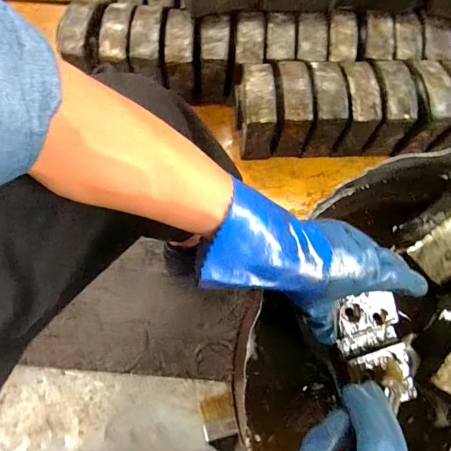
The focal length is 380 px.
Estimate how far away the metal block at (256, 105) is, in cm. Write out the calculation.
Opposite edges: (254, 64), (258, 158)
True size ≈ 22.2 cm
Apparent size = √((258 − 254)² + (158 − 64)²) = 94 px
Depth = focal length × true size ÷ apparent size = 380 × 22.2 ÷ 94 = 89.7 cm
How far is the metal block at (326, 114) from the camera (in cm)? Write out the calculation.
Opposite edges: (331, 62), (324, 156)
True size ≈ 22.1 cm
Apparent size = √((331 − 324)² + (156 − 62)²) = 94 px
Depth = focal length × true size ÷ apparent size = 380 × 22.1 ÷ 94 = 89.3 cm
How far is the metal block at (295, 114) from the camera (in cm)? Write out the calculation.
Opposite edges: (296, 61), (292, 156)
True size ≈ 22.4 cm
Apparent size = √((296 − 292)² + (156 − 61)²) = 95 px
Depth = focal length × true size ÷ apparent size = 380 × 22.4 ÷ 95 = 89.6 cm
